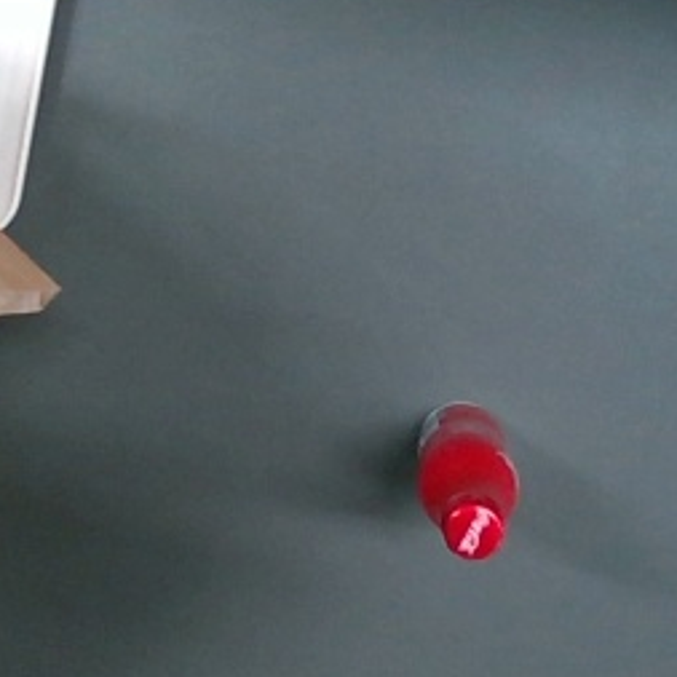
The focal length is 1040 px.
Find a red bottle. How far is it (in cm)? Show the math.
Pixel: (469, 482)
Edge pixels: (418, 481), (517, 481)
Span in pixels = 517 − 418 = 99 px
True span ≈ 4.9 cm
Depth = focal length × true span / span in pixels = 1040 × 4.9 / 99 = 51.5 cm
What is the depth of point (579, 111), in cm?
60.6
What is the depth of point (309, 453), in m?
0.653
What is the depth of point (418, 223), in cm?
62.4
